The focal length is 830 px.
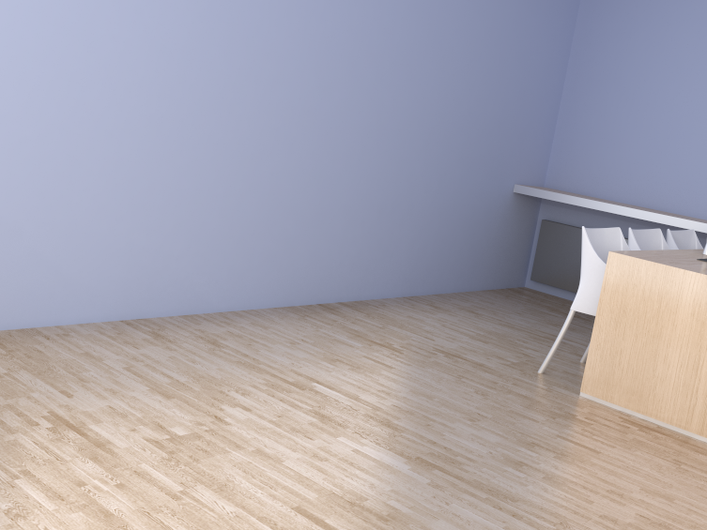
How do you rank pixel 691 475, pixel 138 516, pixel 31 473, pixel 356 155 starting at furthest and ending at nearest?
1. pixel 356 155
2. pixel 691 475
3. pixel 31 473
4. pixel 138 516

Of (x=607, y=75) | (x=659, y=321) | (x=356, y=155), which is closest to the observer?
(x=659, y=321)

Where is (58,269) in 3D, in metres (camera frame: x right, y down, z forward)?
(-1.30, 0.02, 3.74)

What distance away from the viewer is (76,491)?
235cm

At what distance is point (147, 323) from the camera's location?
407 cm

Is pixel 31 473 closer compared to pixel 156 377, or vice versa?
pixel 31 473

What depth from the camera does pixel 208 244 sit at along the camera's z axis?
4.32 metres

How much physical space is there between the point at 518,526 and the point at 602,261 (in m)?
1.89

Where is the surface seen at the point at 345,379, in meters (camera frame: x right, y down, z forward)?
(-0.03, 0.50, 3.69)

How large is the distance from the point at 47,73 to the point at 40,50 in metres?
0.10

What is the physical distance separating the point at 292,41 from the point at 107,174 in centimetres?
125

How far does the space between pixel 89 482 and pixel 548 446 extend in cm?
173

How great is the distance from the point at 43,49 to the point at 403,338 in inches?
90.3

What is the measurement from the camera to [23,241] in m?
3.59

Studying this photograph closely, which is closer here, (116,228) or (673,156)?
(116,228)

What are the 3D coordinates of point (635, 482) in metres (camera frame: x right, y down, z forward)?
(1.03, 0.80, 3.03)

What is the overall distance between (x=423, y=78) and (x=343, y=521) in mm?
3474

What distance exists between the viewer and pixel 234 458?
8.91 ft

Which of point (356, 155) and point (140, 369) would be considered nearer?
point (140, 369)

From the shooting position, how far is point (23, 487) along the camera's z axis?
7.64 ft

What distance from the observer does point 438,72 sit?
211 inches

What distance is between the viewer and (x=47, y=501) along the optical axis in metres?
2.27

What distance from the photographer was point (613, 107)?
6.29 m
